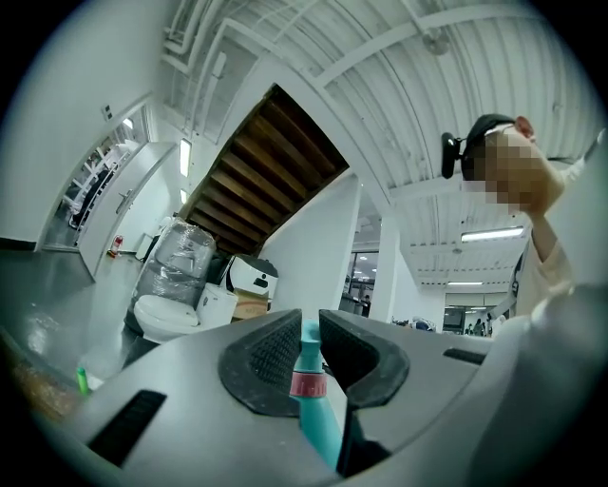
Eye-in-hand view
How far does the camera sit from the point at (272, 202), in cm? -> 199.7 centimetres
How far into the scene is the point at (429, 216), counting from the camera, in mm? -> 2021 millimetres
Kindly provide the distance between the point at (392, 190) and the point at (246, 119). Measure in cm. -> 208.6 centimetres
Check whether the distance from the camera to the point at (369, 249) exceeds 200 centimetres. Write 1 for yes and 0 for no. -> 1
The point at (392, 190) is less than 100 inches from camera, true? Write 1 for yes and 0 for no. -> 1
